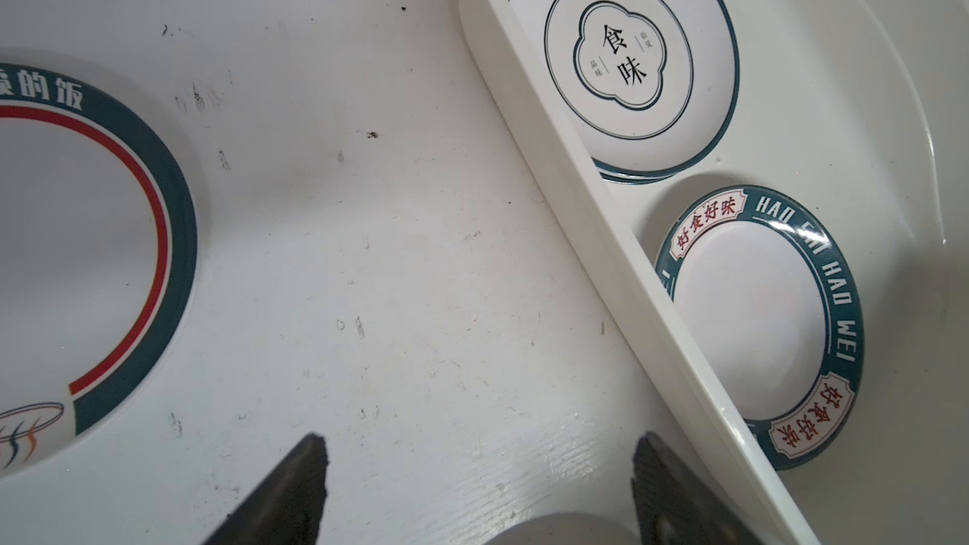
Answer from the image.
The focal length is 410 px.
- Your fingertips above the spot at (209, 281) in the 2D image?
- No.
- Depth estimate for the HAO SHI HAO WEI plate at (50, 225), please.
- The distance from the camera to the HAO SHI HAO WEI plate at (50, 225) comes out to 203 millimeters.
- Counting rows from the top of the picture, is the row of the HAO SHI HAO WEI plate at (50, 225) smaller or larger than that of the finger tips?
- The row number is smaller for the HAO SHI HAO WEI plate at (50, 225).
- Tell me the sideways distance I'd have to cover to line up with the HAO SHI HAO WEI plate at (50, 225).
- Measured sideways from the fingers, the position of the HAO SHI HAO WEI plate at (50, 225) is 212 millimeters to the left.
